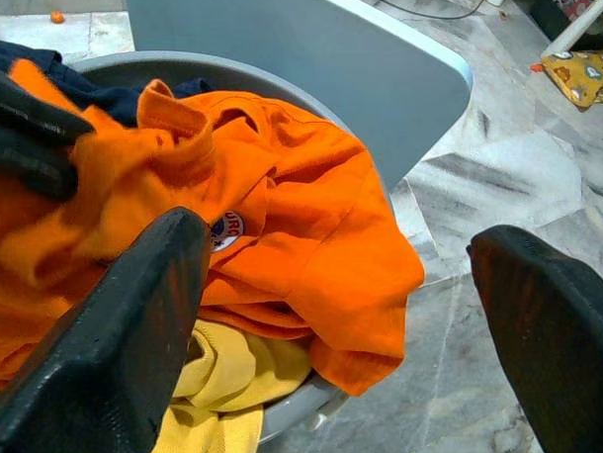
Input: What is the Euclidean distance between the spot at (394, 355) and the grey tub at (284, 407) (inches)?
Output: 2.9
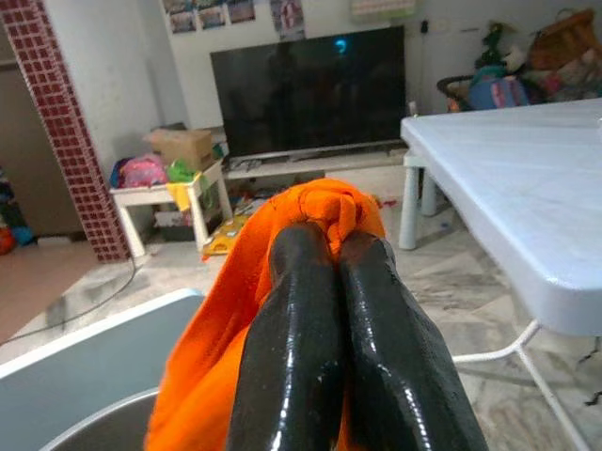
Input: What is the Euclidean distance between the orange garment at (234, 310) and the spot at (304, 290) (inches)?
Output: 2.1
